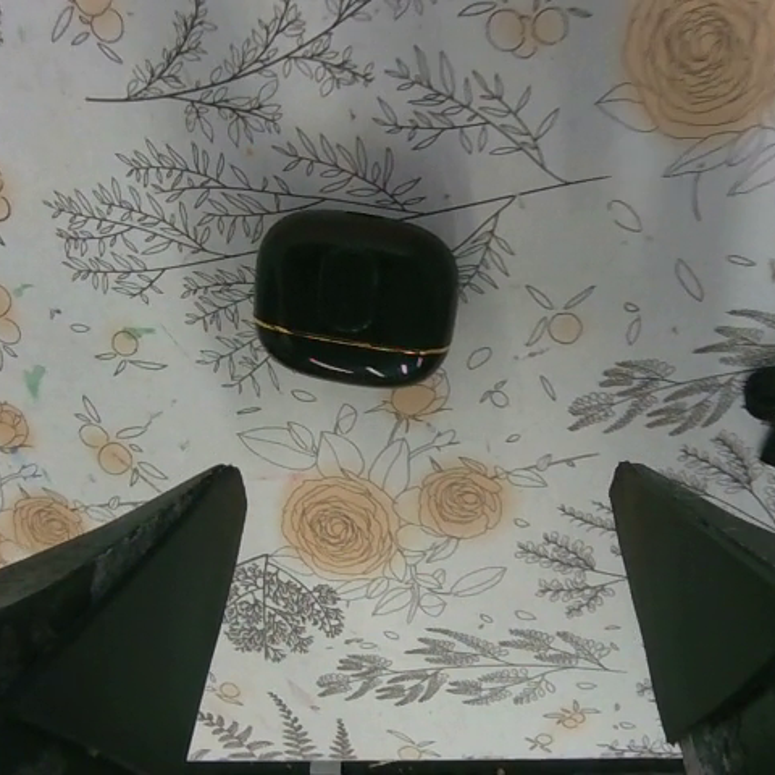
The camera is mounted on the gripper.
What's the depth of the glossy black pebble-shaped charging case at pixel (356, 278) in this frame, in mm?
173 mm
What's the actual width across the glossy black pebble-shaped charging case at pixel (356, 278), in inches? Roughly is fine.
2 in
